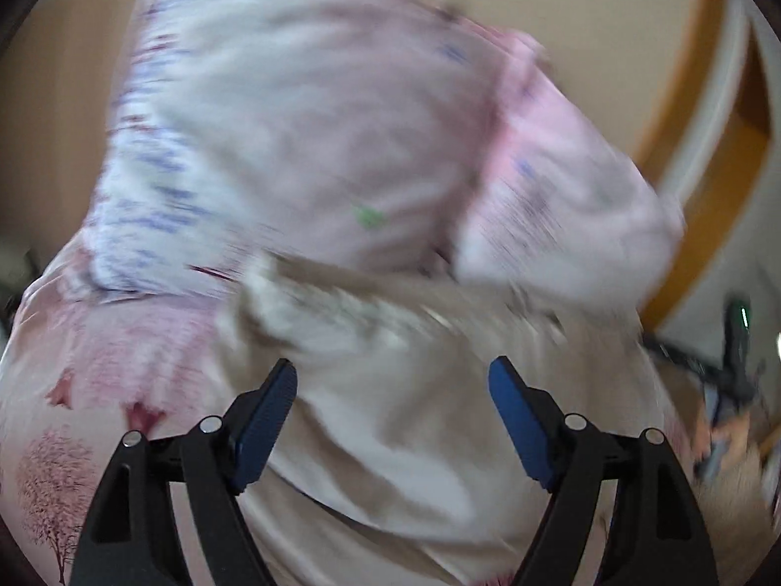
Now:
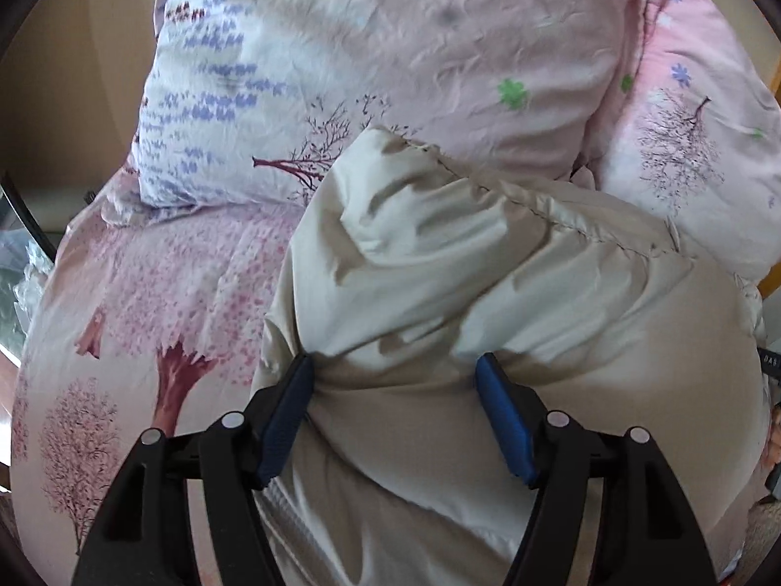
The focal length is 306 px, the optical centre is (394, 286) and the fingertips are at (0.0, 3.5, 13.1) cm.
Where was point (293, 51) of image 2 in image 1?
[221, 188]
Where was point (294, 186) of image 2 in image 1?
[217, 286]
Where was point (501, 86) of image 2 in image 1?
[360, 214]
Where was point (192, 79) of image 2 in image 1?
[146, 193]
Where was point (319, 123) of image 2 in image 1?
[235, 244]
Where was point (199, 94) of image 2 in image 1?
[151, 207]
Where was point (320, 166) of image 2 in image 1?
[236, 274]
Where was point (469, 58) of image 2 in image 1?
[338, 195]
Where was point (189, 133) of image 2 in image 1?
[141, 236]
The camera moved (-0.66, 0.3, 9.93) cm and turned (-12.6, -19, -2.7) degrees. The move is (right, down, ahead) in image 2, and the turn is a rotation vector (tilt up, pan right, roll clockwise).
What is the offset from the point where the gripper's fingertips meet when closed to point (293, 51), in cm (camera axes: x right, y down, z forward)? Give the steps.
Same point in image 1: (221, 188)
Lens distortion: too large to triangulate
Depth by eye ≈ 14.3 cm
Right of the camera ≈ -6.4 cm
Down from the camera ≈ -14.9 cm
Offset = (right, down, depth) − fingertips = (-6.4, -14.9, 14.3) − (0.0, 3.5, 13.1) = (-6.4, -18.4, 1.2) cm
Between the fingers? no
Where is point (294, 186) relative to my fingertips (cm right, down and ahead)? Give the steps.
Same point in image 1: (217, 286)
Lens distortion: too large to triangulate
Depth by eye ≈ 20.2 cm
Right of the camera ≈ -7.2 cm
Down from the camera ≈ -7.2 cm
Offset = (right, down, depth) − fingertips = (-7.2, -7.2, 20.2) − (0.0, 3.5, 13.1) = (-7.2, -10.7, 7.1) cm
Between the fingers? no
